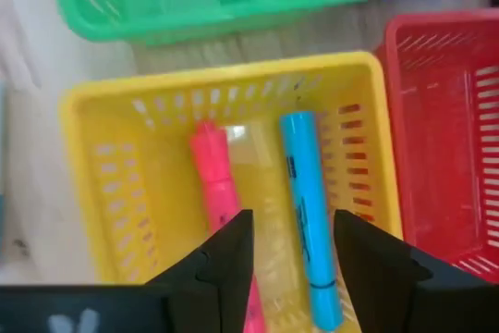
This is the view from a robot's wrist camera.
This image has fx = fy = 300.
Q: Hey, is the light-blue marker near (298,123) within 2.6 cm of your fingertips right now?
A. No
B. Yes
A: A
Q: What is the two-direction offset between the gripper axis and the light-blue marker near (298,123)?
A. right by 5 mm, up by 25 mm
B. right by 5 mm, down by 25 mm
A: A
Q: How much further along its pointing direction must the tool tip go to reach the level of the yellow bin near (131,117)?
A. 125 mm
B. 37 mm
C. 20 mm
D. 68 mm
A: C
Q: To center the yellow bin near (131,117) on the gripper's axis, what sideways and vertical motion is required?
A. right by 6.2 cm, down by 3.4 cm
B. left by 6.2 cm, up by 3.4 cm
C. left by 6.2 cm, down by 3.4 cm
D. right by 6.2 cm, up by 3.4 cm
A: B
